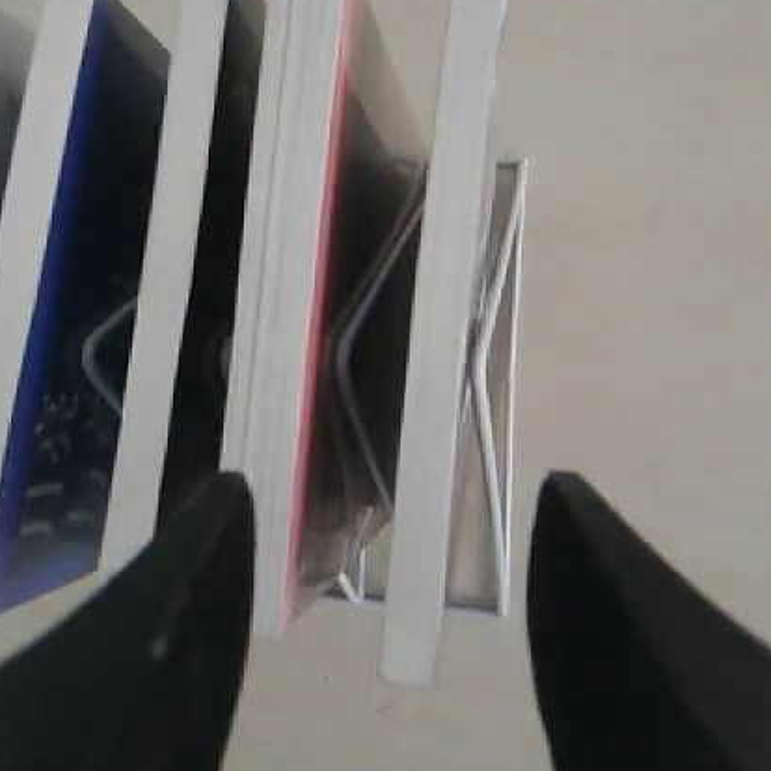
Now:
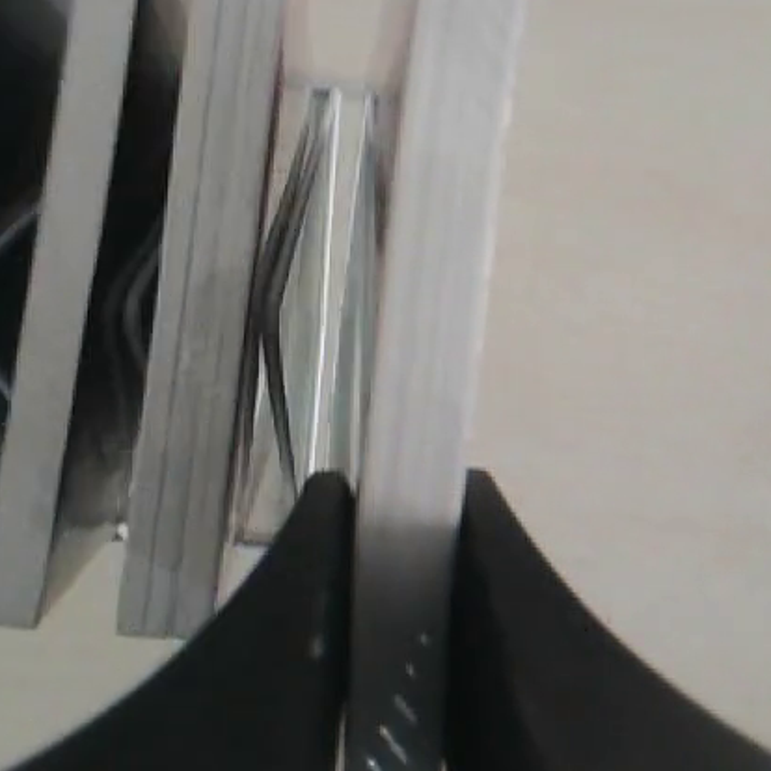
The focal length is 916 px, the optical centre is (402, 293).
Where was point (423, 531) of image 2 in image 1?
moved
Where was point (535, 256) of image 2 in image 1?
[656, 300]
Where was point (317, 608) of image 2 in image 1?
on the gripper
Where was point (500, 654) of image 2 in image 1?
on the gripper
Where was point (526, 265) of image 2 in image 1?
[647, 309]
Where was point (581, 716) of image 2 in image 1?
on the gripper
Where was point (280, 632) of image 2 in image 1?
on the gripper
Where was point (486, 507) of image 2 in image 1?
on the gripper
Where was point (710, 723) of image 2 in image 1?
on the gripper
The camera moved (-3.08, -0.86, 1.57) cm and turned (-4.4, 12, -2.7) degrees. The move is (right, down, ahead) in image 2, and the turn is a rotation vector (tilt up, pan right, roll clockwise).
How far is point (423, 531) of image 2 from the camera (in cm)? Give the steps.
Match in image 1: it moved, so can't triangulate
Depth by eye ≈ 10.0 cm
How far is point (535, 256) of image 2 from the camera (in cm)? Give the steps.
Match in image 1: (656, 300)
Lens distortion: small
Without the rotation = (656, 300) rotated by (4.4, -12, 2.7) degrees = (459, 237)
Parallax in x = 459 − 535 = -76 px
Pixels from centre = 459 − 402 = 57 px
Depth = (focal length × move right − pixels from centre × move ahead) / parallax = (916 × (-3.08) − 57 × 1.57) / (-76) = (-2821.28 − 89.49) / (-76) = -2910.77 / (-76) = 38.3 cm
